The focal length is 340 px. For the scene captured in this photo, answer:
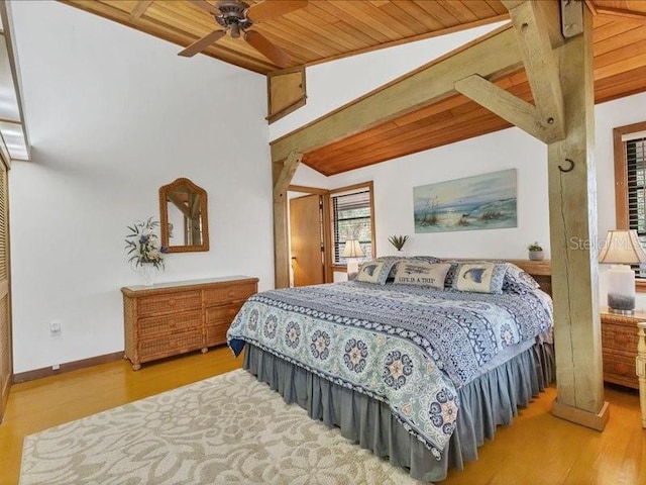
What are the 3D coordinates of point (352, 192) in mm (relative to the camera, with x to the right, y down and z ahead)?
(487, -817, 5504)

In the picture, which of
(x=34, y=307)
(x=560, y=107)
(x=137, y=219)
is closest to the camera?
(x=560, y=107)

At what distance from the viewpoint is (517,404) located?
92.6 inches

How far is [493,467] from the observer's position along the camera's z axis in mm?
1803

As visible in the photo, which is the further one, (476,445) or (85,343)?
(85,343)

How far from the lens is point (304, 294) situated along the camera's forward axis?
2945 millimetres

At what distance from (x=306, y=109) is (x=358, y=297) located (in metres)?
2.71

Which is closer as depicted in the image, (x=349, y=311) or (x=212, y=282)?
(x=349, y=311)

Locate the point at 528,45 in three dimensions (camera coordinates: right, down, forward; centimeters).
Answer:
(114, -109, 187)

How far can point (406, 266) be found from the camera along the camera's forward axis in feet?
11.4

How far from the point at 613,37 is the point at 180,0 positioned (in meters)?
3.47

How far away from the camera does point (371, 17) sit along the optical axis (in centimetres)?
279

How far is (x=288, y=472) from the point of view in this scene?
1808mm

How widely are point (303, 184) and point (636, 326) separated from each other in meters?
4.45

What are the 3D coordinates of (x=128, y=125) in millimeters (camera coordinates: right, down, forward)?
(-2195, -1317, 3805)

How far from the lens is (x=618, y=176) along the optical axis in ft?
9.38

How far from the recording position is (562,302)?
2205 millimetres

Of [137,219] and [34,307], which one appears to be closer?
[34,307]

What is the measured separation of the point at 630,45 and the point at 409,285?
244cm

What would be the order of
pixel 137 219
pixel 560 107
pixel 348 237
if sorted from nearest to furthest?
1. pixel 560 107
2. pixel 137 219
3. pixel 348 237

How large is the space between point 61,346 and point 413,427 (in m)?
3.52

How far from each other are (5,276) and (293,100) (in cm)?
361

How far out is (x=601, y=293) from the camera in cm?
303
